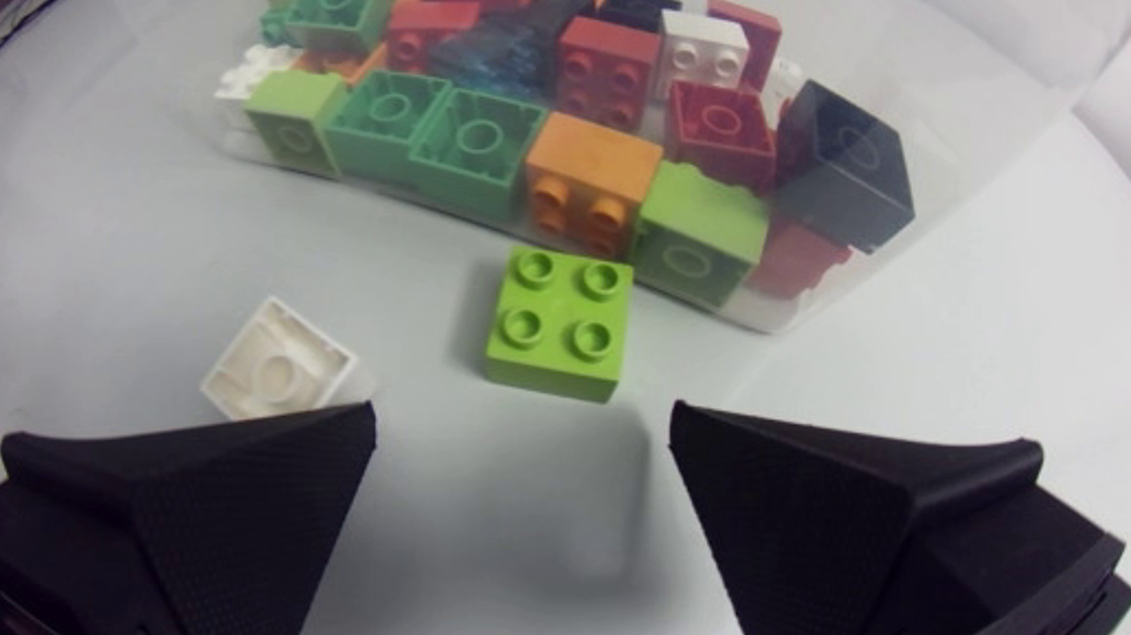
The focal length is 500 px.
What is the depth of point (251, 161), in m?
0.170
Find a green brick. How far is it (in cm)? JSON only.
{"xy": [703, 220], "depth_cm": 10.8}
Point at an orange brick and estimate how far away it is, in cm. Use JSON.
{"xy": [589, 161], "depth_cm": 10.7}
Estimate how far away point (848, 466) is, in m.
0.048
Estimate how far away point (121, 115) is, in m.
0.194
